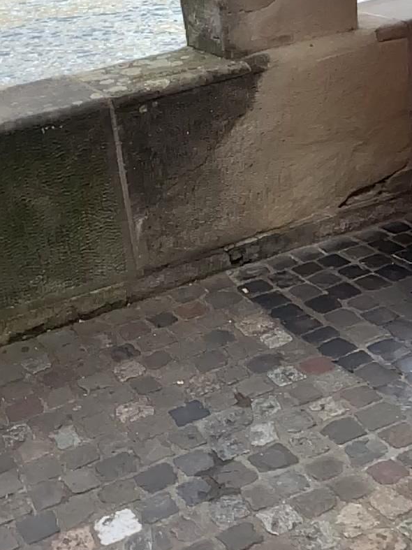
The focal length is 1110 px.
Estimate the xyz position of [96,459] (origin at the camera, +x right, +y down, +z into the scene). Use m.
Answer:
(-0.28, 0.46, 2.83)

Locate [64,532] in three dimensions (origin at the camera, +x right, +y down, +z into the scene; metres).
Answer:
(-0.32, 0.58, 2.57)

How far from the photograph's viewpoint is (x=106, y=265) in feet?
11.6

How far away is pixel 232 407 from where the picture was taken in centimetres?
296

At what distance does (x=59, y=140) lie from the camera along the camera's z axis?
3.33m

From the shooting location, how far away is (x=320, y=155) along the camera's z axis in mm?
3759

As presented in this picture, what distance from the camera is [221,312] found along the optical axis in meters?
3.44

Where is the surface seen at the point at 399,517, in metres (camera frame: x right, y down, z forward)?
(0.42, 0.52, 2.45)

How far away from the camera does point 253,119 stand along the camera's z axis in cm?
360

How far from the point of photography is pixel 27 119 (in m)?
3.31

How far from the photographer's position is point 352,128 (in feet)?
12.4

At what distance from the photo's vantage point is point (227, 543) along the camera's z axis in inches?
96.9
